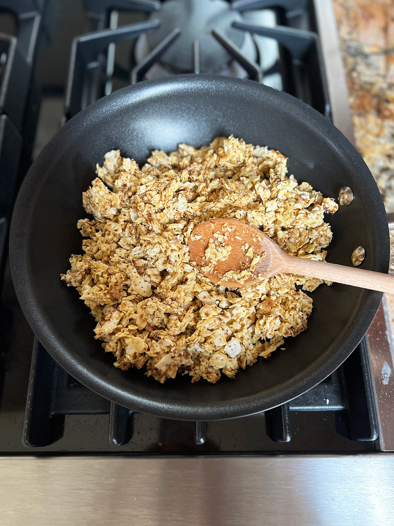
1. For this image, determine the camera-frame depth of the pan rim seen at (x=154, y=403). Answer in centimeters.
Estimated at 41.4 cm.
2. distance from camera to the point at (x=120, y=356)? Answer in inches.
That's 18.1 in.
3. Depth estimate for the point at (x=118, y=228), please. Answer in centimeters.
Depth: 49.1 cm.
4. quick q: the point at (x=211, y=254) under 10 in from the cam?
no
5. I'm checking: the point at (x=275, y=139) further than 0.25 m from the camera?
yes
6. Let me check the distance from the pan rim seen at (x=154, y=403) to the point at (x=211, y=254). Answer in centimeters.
roughly 14.0 cm
